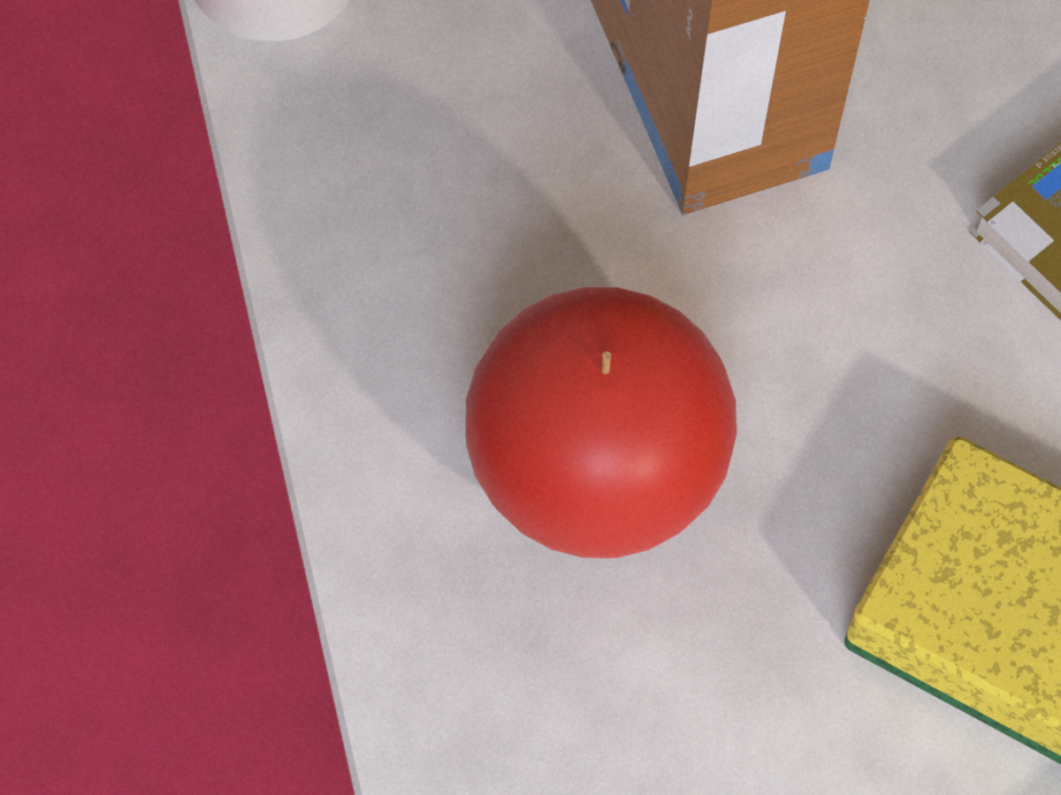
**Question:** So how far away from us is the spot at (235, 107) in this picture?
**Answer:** 89.8 centimetres

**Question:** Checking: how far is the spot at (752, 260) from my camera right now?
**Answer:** 87.6 centimetres

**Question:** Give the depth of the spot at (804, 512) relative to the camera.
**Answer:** 84.0 centimetres

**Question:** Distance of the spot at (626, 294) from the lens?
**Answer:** 79.9 centimetres

